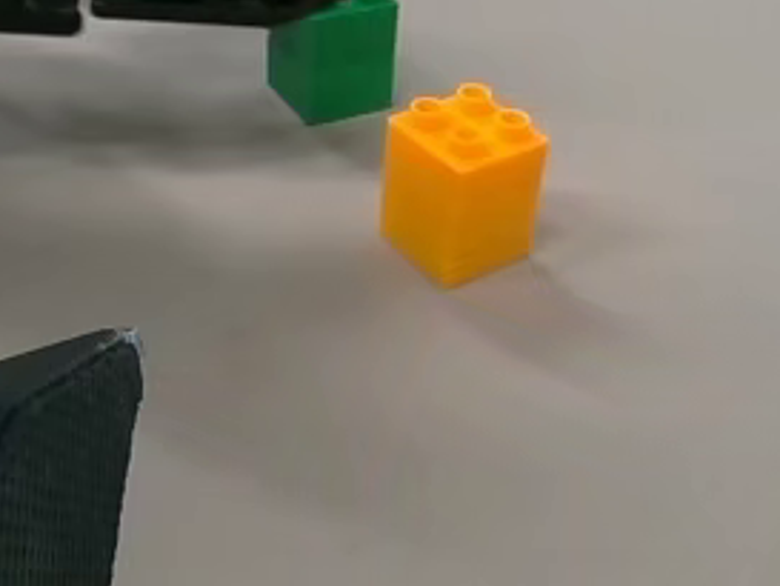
the green cube located at x=332, y=55 grip opening = 3.8 cm
the yellow-orange cube located at x=467, y=155 or the green cube located at x=332, y=55 nearer camera = The yellow-orange cube
the yellow-orange cube located at x=467, y=155 measured width = 4.0 cm
